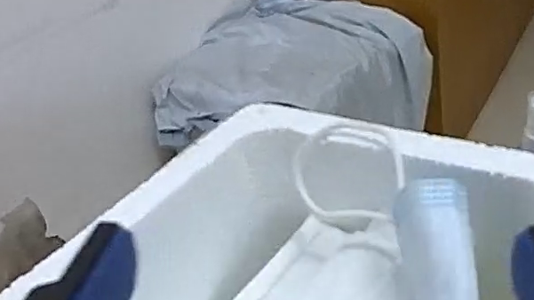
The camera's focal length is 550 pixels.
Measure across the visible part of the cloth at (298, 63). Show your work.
Physical span ≈ 68.1 cm
Edges: (166, 74), (430, 54)
Span in pixels = √((430 − 166)² + (74 − 54)²) = 265 px
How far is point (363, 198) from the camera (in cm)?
24.0
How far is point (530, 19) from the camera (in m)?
2.681
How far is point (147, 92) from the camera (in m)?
1.364
